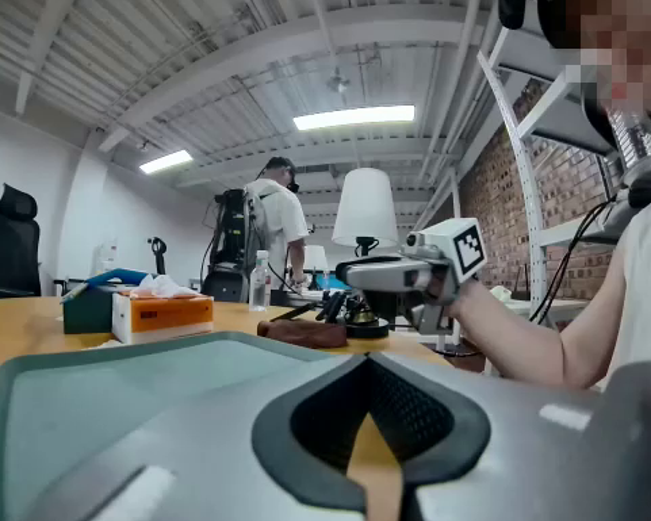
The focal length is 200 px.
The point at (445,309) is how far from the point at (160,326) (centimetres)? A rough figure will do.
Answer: Around 43 cm.
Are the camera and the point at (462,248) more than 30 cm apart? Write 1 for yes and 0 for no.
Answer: 0
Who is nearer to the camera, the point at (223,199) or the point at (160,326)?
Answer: The closer one is the point at (160,326).
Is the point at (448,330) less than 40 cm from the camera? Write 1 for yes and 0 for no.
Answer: 1
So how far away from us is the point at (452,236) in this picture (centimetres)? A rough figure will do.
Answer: Around 22 cm.
